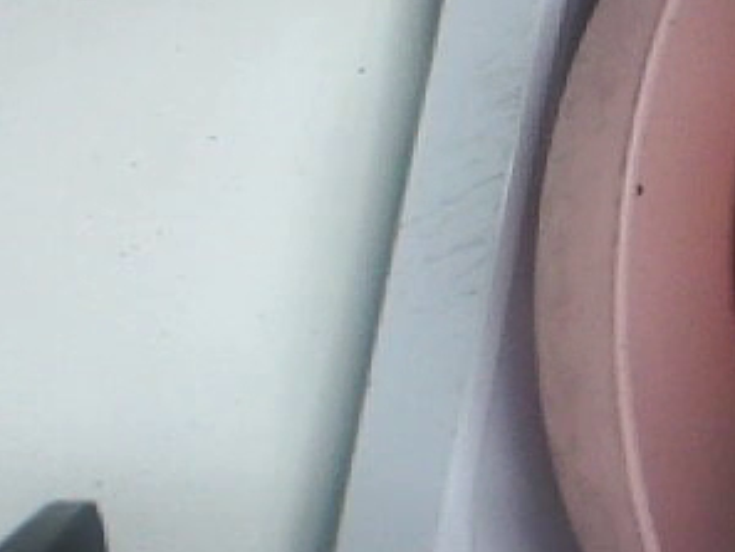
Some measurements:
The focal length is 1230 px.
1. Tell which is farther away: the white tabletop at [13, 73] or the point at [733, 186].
point at [733, 186]
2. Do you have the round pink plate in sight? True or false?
True.
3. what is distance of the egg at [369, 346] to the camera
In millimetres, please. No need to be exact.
Can't see any egg.
